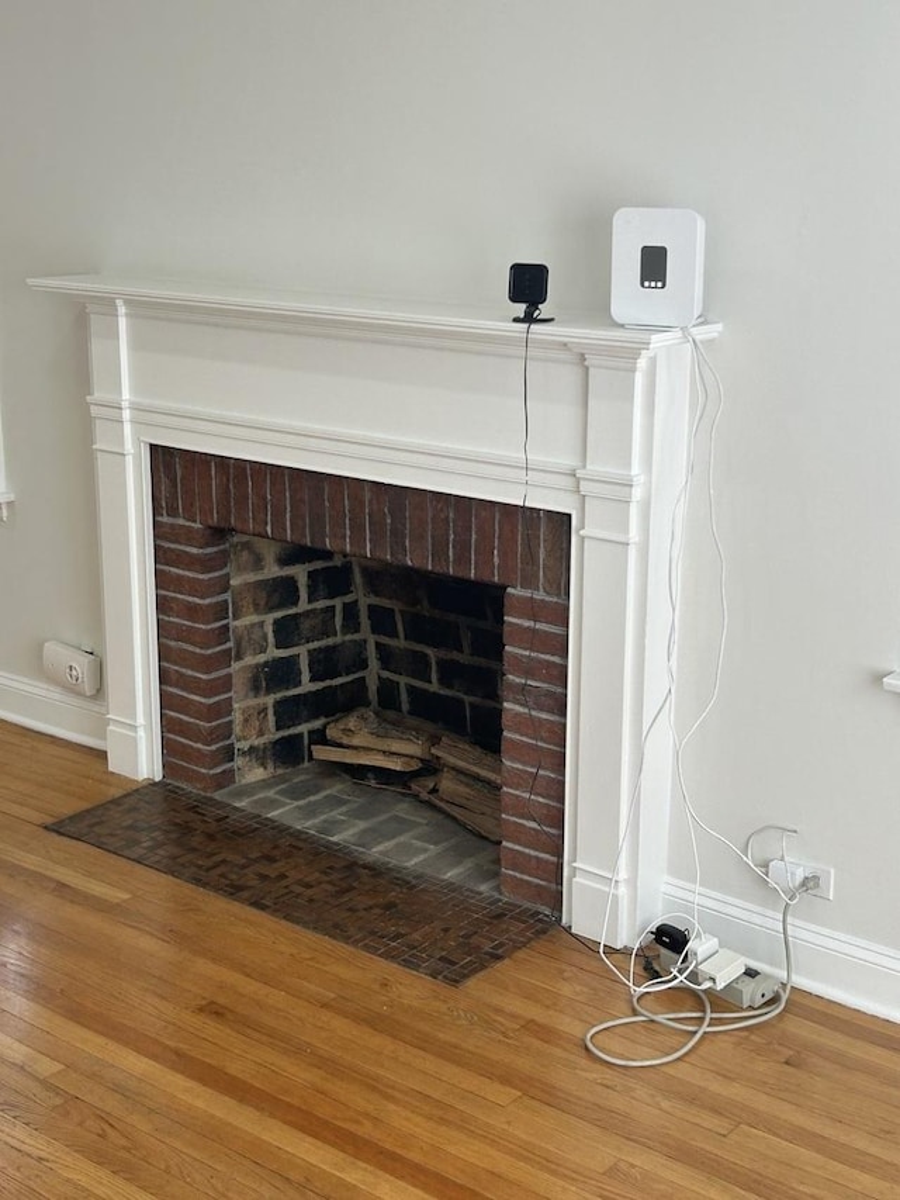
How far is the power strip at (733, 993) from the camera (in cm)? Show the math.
Opposite edges: (656, 948), (774, 999)
True size ~ 24.3 cm
Size in pixels = sqrt((774 - 656)**2 + (999 - 948)**2) = 129 px
Focal length ~ 1540 px
Depth = focal length * true size / size in pixels = 1540 * 24.3 / 129 = 290.1 cm
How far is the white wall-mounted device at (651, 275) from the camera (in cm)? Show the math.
Opposite edges: (657, 208), (657, 329)
True size ~ 21.7 cm
Size in pixels = 329 - 208 = 121 px
Depth = focal length * true size / size in pixels = 1540 * 21.7 / 121 = 276.2 cm
